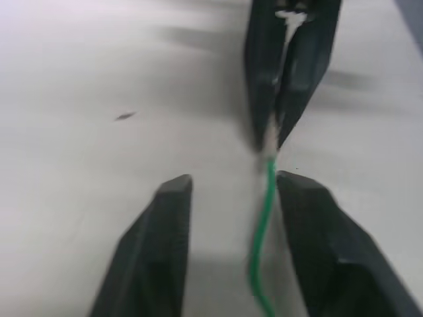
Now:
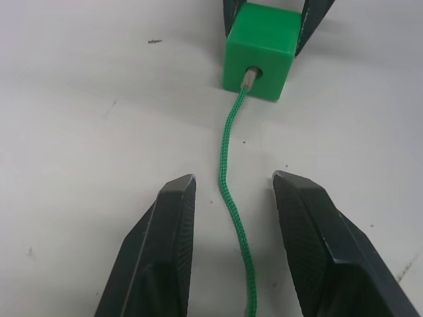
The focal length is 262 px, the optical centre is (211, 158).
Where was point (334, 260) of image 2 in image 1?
on the gripper
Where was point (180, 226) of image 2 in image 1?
on the gripper
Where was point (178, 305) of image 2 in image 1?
on the gripper
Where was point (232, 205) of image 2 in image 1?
[265, 298]
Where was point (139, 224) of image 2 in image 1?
on the gripper
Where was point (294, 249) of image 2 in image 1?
on the gripper
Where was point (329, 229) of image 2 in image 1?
on the gripper
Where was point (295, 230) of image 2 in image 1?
on the gripper
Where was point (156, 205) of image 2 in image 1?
on the gripper
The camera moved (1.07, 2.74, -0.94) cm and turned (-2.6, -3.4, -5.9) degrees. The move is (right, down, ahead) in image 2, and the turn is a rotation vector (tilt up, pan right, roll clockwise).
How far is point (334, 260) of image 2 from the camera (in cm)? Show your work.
Match in image 1: it moves with the camera, so can't triangulate
Depth ≈ 5.8 cm
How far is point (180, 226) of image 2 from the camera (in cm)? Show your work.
Match in image 1: it moves with the camera, so can't triangulate
Depth ≈ 6.6 cm
